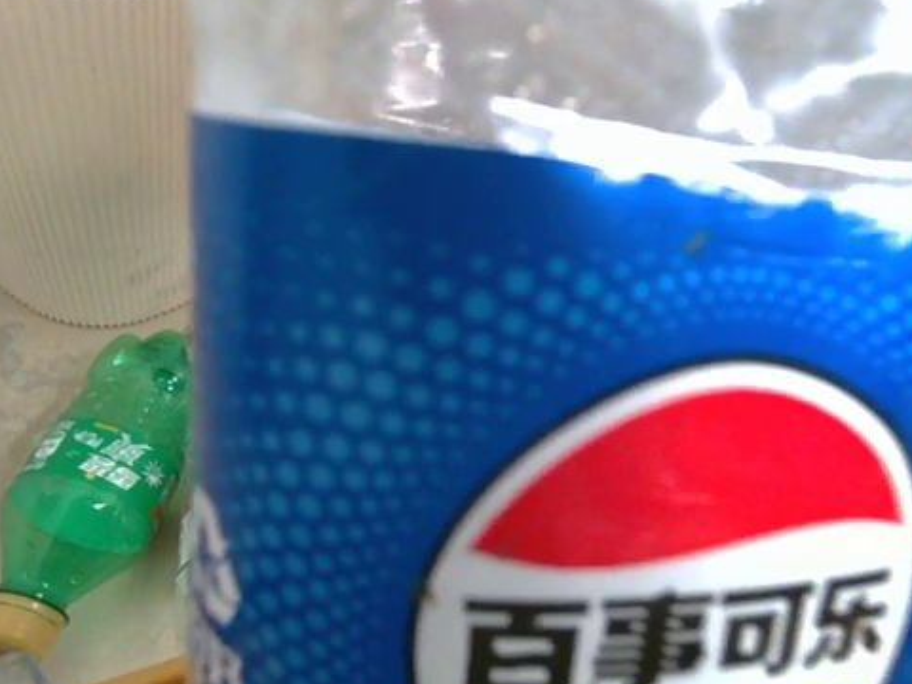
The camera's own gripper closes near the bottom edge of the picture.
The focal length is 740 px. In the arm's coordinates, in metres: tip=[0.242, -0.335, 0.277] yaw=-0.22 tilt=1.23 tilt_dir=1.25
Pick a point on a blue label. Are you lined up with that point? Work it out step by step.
Blue label: pixel (595, 496)
Where the gripper would land, going straight down: (511, 666)
Gap right in the picture ≈ -0.010 m (measured parallel to the ground, though from here the point appears right of the landing spot)
Gap up in the picture ≈ -0.012 m (measured parallel to the ground, though from here the point appears above the landing spot)
Picture right, in the arm's axes = (cos(yaw), sin(yaw)) = (cos(-0.22), sin(-0.22)) = (0.976, -0.218)
Picture up, in the arm's axes = (-sin(yaw), cos(yaw)) = (0.218, 0.976)
Move = gap right × picture right + gap up × picture up = -0.010 × (0.976, -0.218) + (-0.012) × (0.218, 0.976) = (-0.012, -0.010) m
Goal = tip + move = (0.242, -0.335) + (-0.012, -0.010) = (0.230, -0.345) m
Length of the move = √((-0.012)² + (-0.010)²) = 0.016 m
Lined up (within 0.02 m)? 0.016 < 0.02, so yes
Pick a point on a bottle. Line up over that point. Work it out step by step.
Bottle: pixel (80, 513)
Where the gripper would land, going straight down: (511, 666)
Gap right in the picture ≈ -0.129 m
Gap up in the picture ≈ 0.133 m
Picture right, in the arm's axes = (cos(yaw), sin(yaw)) = (cos(-0.22), sin(-0.22)) = (0.976, -0.218)
Picture up, in the arm's axes = (-sin(yaw), cos(yaw)) = (0.218, 0.976)
Move = gap right × picture right + gap up × picture up = -0.129 × (0.976, -0.218) + 0.133 × (0.218, 0.976) = (-0.097, 0.158) m
Goal = tip + move = (0.242, -0.335) + (-0.097, 0.158) = (0.145, -0.177) m
Length of the move = √((-0.097)² + 0.158²) = 0.185 m
Lined up to begin with (within 0.02 m)? 0.185 ≥ 0.02, so no
